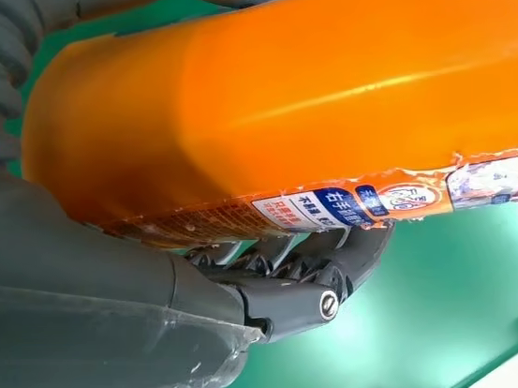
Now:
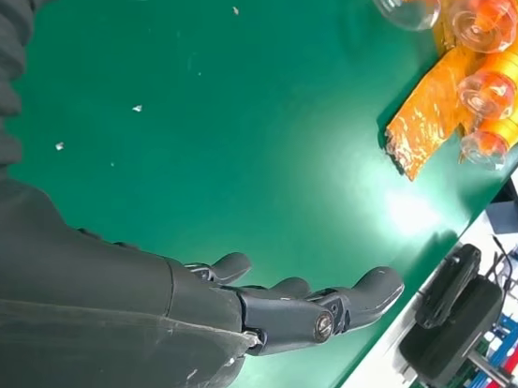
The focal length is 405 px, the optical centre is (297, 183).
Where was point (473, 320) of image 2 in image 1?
out of view
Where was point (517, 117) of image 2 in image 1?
out of view
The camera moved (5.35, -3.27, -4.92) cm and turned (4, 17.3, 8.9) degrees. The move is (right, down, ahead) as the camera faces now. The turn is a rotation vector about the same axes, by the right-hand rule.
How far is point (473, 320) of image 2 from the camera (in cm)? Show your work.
Same point in image 1: out of view, so can't triangulate
Depth ≈ 86.7 cm
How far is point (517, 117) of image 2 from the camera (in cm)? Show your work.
Same point in image 1: out of view, so can't triangulate
Depth ≈ 52.3 cm
